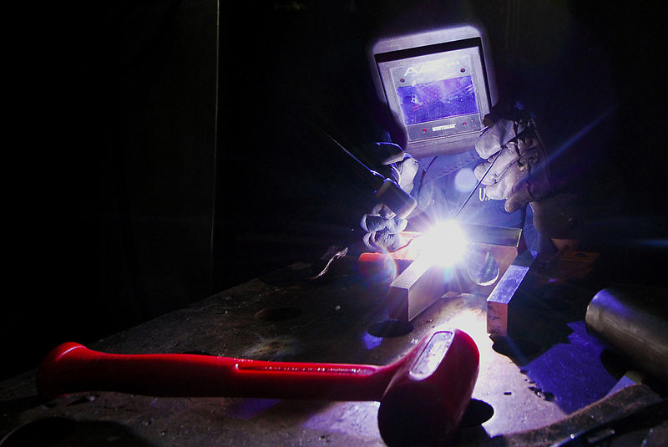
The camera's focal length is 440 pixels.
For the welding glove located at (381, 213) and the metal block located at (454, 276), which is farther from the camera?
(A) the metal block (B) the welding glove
B
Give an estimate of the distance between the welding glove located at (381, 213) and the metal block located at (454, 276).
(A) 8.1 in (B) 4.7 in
A
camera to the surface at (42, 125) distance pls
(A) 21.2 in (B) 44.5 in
A
